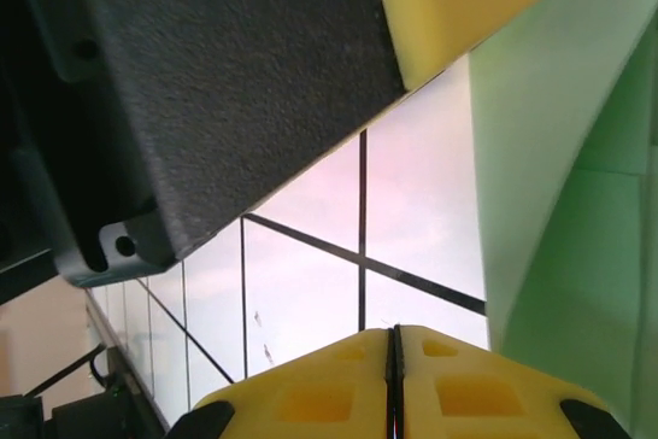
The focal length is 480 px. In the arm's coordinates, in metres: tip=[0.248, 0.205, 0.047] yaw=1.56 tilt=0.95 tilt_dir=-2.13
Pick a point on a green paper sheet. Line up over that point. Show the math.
Green paper sheet: pixel (571, 331)
Spot straight below the gripper: (507, 314)
Gap right in the picture ~ 0.016 m
Gap up in the picture ~ 0.000 m
Picture right, in the arm's axes = (cos(yaw), sin(yaw)) = (cos(1.56), sin(1.56)) = (0.011, 1.000)
Picture up, in the arm's axes = (-sin(yaw), cos(yaw)) = (-1.000, 0.011)
Move = gap right * picture right + gap up * picture up = 0.016 * (0.011, 1.000) + 0.000 * (-1.000, 0.011) = (0.000, 0.016) m
Goal = tip + move = (0.248, 0.205) + (0.000, 0.016) = (0.248, 0.221) m
Length of the move = sqrt(0.000**2 + 0.016**2) = 0.016 m
Lined up to begin with (within 0.02 m)? 0.016 < 0.02, so yes
